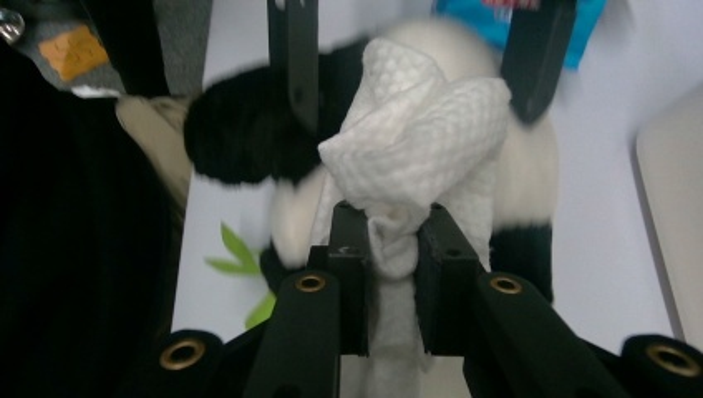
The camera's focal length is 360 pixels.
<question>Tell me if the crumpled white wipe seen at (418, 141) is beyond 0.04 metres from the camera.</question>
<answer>yes</answer>
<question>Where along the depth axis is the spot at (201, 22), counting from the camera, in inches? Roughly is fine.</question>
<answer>about 45 inches</answer>
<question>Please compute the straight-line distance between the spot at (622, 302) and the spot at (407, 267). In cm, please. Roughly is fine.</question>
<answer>about 23 centimetres</answer>
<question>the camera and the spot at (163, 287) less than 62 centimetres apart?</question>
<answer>yes</answer>
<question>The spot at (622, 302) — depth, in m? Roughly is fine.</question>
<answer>about 0.24 metres</answer>
